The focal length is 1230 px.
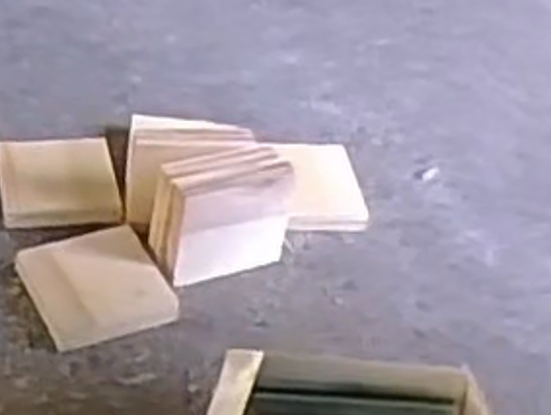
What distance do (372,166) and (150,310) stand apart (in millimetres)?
217

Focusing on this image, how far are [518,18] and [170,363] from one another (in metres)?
0.492

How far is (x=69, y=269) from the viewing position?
0.711 meters

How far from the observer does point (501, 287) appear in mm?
790

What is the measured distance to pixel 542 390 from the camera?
0.731 metres

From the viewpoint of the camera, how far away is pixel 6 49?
88.9 cm

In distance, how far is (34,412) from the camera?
0.657 m

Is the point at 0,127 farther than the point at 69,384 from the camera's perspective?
Yes

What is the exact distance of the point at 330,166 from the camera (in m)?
0.824

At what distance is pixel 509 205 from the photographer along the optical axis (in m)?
0.851

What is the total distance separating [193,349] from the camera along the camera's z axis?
703mm

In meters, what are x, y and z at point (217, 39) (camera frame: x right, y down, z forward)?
(-0.044, -0.128, 0.940)

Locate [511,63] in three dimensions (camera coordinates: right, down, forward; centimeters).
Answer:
(18.3, -11.3, 98.1)

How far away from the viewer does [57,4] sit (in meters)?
0.955

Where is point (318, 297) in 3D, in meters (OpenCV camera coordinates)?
(0.026, 0.054, 0.758)

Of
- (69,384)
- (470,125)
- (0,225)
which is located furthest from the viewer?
(470,125)

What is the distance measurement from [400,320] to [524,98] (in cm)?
27.1

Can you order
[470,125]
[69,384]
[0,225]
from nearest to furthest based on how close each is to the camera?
[69,384], [0,225], [470,125]

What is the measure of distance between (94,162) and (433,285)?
0.745ft

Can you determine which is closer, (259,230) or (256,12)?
(259,230)

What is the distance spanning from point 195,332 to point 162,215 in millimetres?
70

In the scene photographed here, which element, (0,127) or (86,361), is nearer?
(86,361)

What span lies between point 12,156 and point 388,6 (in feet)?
1.246
